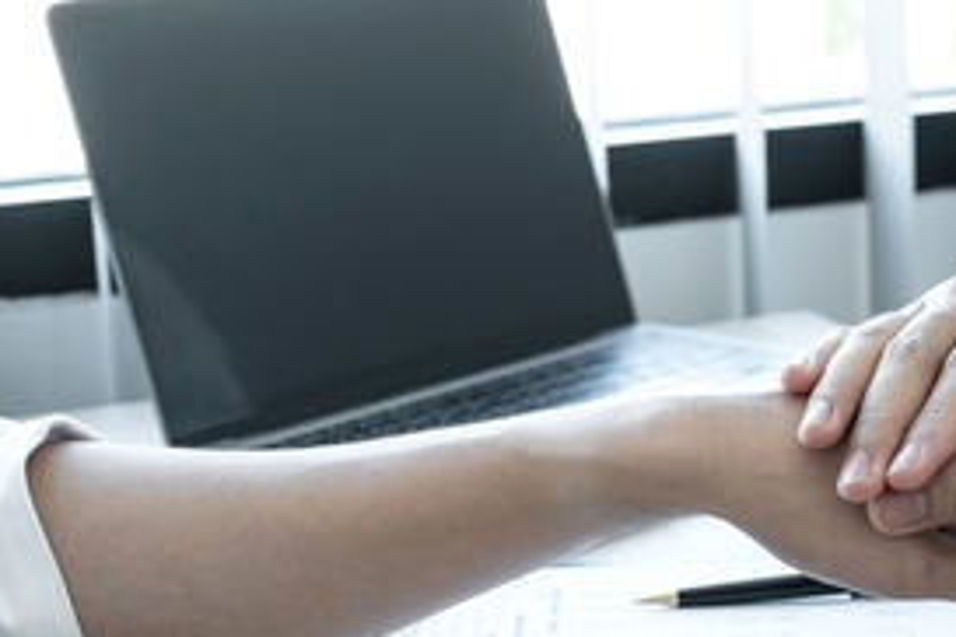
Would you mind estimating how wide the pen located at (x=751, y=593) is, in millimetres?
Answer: 8 mm
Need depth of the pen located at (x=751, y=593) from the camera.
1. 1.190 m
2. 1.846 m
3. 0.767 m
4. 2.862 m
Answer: 1. 1.190 m
